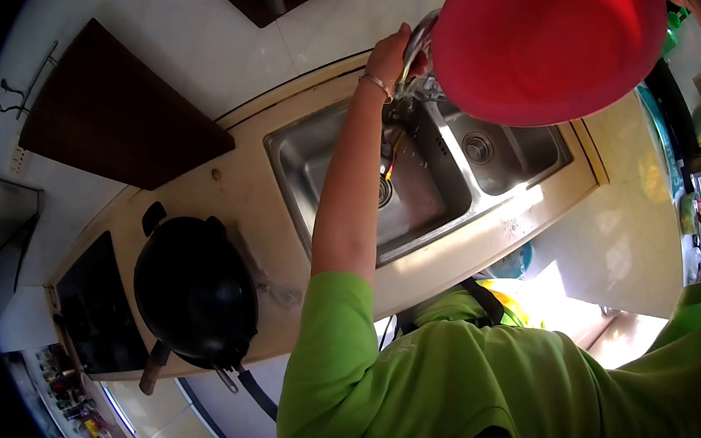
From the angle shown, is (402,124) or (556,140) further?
(402,124)

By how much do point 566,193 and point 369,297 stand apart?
596mm

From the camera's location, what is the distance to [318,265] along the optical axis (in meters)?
0.277

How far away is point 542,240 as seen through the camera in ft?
2.978

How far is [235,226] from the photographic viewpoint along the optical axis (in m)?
0.538

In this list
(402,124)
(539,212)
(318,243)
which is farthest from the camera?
(402,124)

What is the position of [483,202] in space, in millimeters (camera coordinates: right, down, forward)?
(296, -35, 532)

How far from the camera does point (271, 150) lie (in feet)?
1.881

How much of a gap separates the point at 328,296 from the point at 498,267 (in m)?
1.002

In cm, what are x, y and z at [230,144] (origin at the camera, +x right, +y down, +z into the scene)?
(-27.7, -16.6, 53.7)

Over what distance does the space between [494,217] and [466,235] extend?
8.0 cm

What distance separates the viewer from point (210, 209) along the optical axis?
1.815ft

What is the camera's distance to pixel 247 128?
21.61 inches

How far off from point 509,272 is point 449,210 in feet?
1.791

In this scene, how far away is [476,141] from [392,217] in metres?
0.366

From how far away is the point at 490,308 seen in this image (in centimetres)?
36.9

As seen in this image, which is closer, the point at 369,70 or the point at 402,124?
the point at 369,70

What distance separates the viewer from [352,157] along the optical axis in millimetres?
299

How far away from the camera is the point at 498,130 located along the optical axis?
2.197 ft

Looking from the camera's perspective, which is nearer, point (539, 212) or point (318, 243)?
point (318, 243)

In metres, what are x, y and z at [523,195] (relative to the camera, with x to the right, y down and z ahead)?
(0.395, -0.050, 0.506)

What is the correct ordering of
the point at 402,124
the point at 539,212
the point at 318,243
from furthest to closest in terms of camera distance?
the point at 402,124
the point at 539,212
the point at 318,243

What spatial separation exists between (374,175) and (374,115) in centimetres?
7.7
